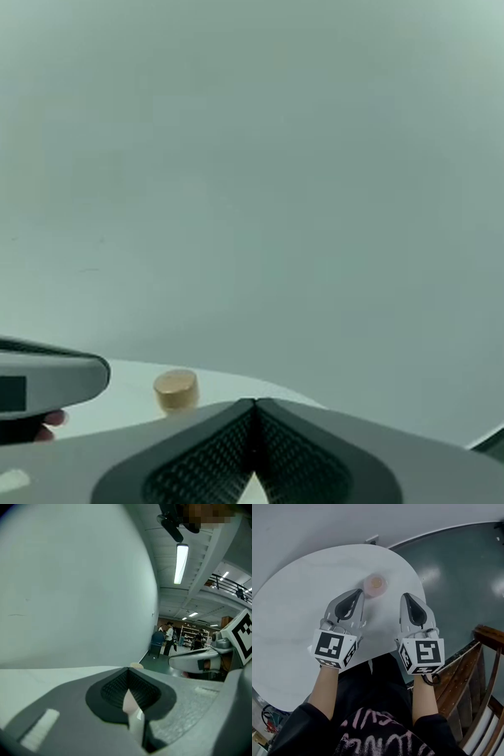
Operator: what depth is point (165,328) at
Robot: 445 millimeters
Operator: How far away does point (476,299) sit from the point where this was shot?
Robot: 530 millimeters
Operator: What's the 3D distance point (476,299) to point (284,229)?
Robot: 558 millimeters
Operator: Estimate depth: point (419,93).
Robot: 483 millimeters
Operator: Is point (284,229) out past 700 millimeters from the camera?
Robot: Nope
